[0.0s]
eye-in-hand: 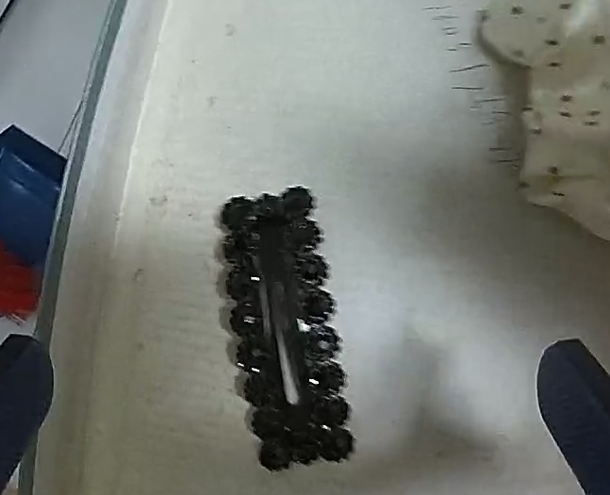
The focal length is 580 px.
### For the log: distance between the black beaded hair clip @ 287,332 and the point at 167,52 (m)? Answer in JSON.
{"value_m": 0.103}

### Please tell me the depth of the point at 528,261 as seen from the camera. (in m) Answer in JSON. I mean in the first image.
{"value_m": 0.168}

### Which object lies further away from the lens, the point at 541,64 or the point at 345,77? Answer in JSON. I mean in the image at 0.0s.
{"value": "point at 345,77"}

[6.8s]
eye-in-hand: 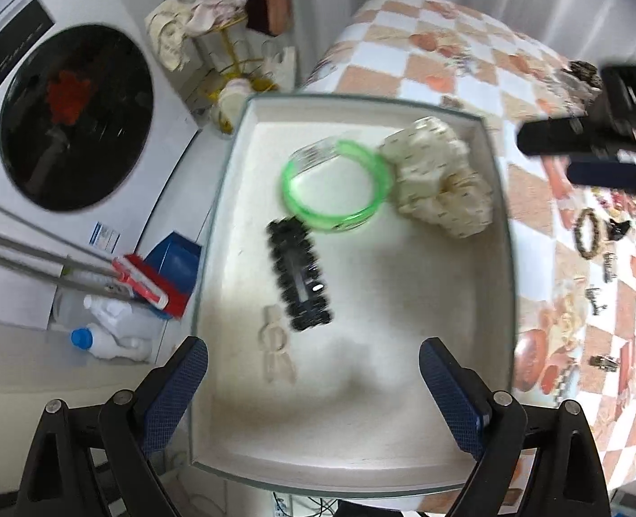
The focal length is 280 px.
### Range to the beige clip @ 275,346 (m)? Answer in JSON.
{"value_m": 0.183}

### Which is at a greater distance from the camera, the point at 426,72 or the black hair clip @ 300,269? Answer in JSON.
{"value": "point at 426,72"}

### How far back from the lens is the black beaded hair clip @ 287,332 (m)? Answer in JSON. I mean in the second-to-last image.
{"value_m": 0.163}

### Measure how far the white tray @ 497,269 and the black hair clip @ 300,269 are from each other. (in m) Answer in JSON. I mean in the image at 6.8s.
{"value_m": 0.146}

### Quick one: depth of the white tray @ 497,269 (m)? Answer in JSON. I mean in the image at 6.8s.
{"value_m": 0.175}

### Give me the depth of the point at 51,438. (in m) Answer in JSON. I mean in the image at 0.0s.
{"value_m": 0.149}

